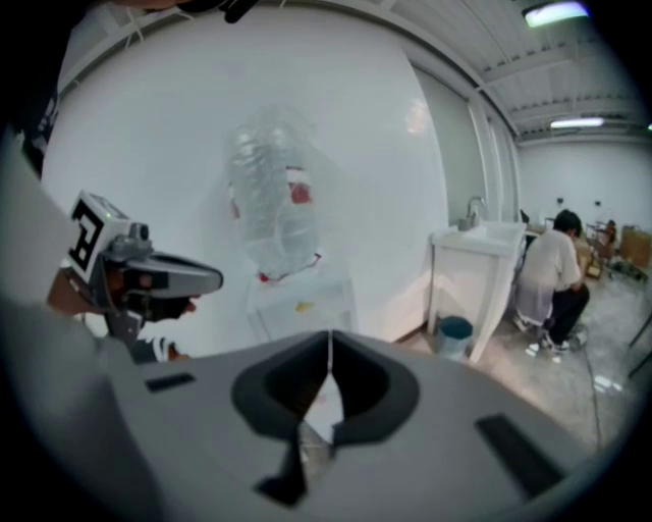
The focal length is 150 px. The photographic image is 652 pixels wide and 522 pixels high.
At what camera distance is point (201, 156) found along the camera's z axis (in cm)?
44.5

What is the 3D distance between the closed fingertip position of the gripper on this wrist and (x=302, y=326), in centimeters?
32.4

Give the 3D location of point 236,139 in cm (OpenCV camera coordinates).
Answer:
(-24.6, -32.0, 32.0)

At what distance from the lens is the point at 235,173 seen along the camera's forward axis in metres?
0.328

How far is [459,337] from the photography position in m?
0.749

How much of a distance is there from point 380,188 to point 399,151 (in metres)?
0.277

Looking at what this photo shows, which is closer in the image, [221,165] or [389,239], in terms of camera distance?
[221,165]

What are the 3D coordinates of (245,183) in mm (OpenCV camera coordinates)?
(-204, -184, 333)

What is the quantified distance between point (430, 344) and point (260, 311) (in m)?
1.265

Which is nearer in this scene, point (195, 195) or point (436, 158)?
point (195, 195)

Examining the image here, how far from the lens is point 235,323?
62.0 cm

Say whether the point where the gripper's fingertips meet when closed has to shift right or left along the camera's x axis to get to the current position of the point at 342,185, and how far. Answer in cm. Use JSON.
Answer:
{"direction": "right", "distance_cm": 7.5}

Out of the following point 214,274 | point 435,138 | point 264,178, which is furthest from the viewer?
point 435,138

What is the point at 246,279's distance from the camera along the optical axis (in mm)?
602

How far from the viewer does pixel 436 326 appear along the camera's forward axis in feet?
3.356

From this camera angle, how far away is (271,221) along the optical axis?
1.188 feet

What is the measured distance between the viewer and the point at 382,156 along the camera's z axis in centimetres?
68.5

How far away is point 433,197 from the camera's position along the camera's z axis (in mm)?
855

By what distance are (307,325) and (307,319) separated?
20mm

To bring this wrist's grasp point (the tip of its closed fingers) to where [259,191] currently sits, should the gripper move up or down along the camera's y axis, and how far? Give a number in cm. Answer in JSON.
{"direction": "up", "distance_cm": 21.4}

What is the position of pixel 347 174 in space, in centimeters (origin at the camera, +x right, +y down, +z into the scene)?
(9.3, -37.4, 64.8)

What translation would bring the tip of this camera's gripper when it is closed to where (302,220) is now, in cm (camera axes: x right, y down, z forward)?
(-6.1, -15.0, 29.2)

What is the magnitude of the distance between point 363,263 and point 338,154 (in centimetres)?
53.3

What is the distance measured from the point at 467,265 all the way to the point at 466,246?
0.123m

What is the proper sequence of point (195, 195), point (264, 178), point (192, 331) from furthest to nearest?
point (192, 331), point (195, 195), point (264, 178)

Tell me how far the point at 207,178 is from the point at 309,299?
60.1 centimetres

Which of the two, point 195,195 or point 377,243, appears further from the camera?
point 377,243
